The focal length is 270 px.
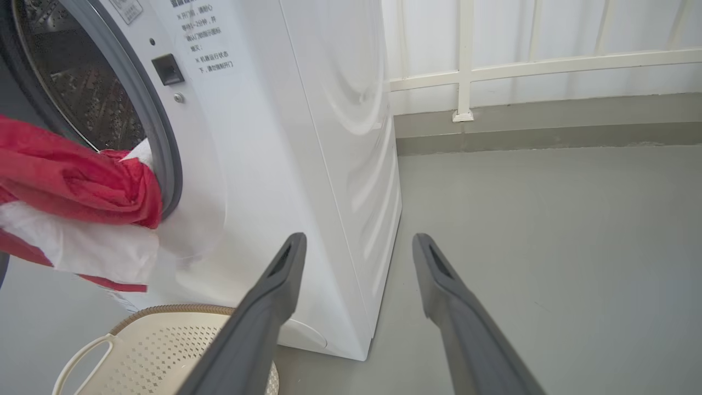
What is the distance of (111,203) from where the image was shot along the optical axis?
241mm

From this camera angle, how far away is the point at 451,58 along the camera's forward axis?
867 millimetres

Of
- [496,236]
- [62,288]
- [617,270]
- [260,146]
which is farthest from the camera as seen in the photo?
[62,288]

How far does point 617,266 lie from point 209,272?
657 millimetres

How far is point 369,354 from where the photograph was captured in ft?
1.408

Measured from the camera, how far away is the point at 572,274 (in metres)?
0.461

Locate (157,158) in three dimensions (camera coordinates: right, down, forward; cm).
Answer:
(-19.7, -3.7, 27.5)

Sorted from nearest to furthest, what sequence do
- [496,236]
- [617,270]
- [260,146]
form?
[260,146] < [617,270] < [496,236]

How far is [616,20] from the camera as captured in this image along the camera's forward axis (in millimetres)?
712

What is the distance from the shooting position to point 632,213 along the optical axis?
533mm

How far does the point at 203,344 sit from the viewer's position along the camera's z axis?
1.517 feet

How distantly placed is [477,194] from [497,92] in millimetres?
480

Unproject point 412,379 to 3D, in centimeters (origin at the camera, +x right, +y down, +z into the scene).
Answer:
(9.1, 26.7, 38.6)

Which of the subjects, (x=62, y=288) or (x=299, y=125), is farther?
(x=62, y=288)

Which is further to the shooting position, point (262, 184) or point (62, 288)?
point (62, 288)

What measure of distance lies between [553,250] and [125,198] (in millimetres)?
661

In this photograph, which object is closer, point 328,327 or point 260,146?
point 260,146

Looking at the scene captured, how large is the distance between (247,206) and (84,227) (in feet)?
0.495

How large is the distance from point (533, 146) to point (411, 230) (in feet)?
1.635

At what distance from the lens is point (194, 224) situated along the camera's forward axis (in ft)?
1.091

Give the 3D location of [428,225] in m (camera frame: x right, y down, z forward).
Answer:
(0.186, 0.073, 0.641)

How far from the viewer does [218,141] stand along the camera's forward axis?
0.721 ft

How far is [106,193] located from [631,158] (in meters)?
1.042
